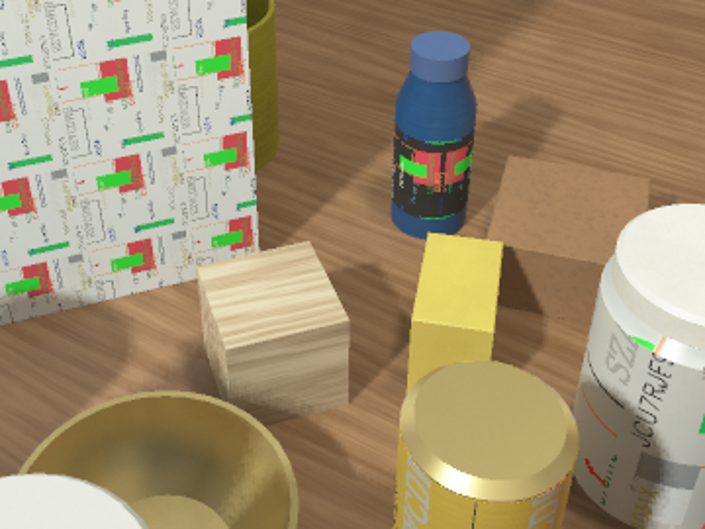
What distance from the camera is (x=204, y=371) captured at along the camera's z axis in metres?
0.508

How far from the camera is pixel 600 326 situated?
0.409m

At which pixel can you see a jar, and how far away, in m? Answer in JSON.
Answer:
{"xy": [688, 363], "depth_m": 0.379}

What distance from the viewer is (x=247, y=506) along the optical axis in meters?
0.438

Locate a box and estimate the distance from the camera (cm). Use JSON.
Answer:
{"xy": [561, 234], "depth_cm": 52.4}

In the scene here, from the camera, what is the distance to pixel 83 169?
48.3cm

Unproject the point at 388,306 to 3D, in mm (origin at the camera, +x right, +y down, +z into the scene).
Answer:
(19, 21, 544)

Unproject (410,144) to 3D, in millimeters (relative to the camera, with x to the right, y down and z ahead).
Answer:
(31, -64, 545)

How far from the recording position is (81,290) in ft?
1.743

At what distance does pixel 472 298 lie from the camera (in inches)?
18.72

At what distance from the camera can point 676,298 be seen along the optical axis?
1.230 feet

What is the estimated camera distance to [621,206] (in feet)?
1.774
